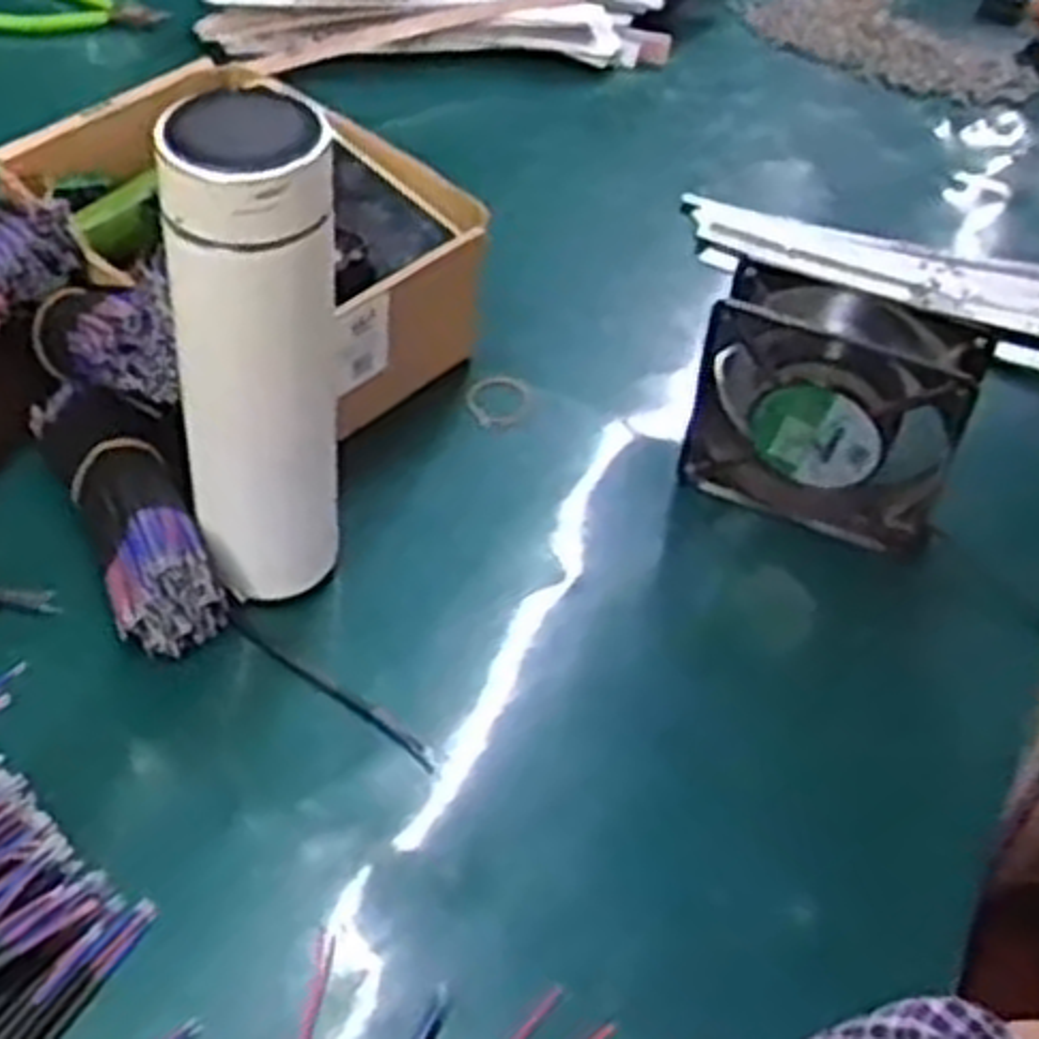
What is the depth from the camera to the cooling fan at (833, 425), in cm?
69.2
